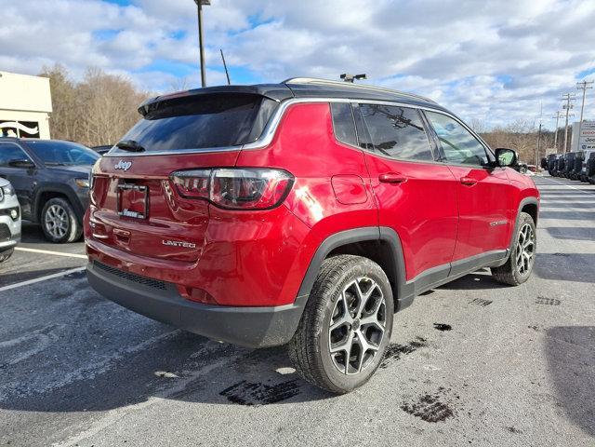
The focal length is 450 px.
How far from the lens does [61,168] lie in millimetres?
7148

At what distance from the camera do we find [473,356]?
10.6 feet

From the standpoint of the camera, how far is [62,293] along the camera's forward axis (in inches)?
180

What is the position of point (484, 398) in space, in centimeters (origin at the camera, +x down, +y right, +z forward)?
(105, 113, 269)

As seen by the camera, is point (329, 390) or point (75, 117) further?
point (75, 117)

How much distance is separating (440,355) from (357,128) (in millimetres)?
1747

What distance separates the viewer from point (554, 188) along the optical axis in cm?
2356

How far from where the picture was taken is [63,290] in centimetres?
470

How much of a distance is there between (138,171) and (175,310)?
856 mm

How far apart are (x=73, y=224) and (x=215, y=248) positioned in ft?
18.2

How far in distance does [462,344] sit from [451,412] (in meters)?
1.00

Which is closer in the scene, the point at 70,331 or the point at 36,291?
the point at 70,331

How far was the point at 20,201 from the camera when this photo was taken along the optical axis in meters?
7.23

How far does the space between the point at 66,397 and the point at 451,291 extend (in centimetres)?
367

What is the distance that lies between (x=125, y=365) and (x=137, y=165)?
4.63 feet

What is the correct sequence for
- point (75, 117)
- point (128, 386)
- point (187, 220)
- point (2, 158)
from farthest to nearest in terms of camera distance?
point (75, 117), point (2, 158), point (128, 386), point (187, 220)

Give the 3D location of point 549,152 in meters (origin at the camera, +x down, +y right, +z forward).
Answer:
(-11.80, 41.87, 74.12)

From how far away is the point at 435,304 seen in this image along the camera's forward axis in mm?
4316

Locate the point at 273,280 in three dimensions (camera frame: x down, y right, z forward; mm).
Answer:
(294, -122, 2297)

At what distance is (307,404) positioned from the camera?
2.63 metres

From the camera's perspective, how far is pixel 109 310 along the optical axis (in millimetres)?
4090

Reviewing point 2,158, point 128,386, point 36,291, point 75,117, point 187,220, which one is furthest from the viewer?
point 75,117

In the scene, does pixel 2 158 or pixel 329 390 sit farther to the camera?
pixel 2 158
